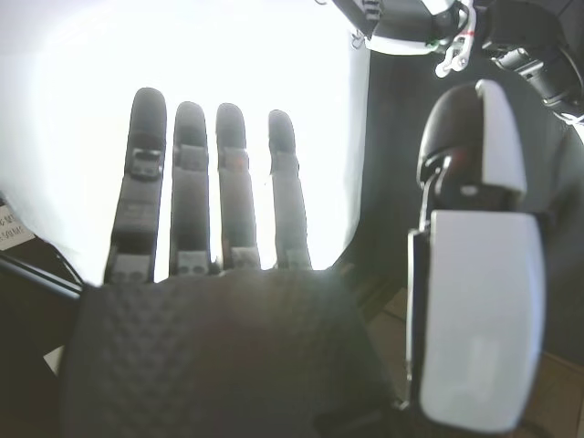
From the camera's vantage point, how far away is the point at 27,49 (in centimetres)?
25.2

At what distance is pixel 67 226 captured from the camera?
1.059 ft

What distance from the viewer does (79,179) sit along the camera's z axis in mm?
317

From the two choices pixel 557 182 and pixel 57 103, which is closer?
pixel 57 103

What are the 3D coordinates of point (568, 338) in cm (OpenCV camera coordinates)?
(74.6, 28.2, 74.1)

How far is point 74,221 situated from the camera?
326 mm

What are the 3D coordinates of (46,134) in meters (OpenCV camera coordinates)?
(-0.253, -0.103, 0.282)

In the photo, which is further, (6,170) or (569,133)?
(569,133)

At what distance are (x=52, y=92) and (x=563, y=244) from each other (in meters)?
1.008

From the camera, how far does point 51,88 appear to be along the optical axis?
0.901ft

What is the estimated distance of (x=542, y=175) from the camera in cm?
65.9

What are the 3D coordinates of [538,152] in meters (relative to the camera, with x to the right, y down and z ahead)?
(0.575, -0.193, 0.651)

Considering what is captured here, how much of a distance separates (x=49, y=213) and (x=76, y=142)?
8.2 cm

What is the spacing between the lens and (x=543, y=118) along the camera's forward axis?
0.632 m

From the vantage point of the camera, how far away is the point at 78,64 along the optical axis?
285 mm

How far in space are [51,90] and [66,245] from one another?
0.166 meters

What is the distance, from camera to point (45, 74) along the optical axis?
0.268m

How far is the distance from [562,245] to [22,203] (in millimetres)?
1025

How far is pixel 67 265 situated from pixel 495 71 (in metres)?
0.918

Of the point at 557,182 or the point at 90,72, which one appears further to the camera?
the point at 557,182
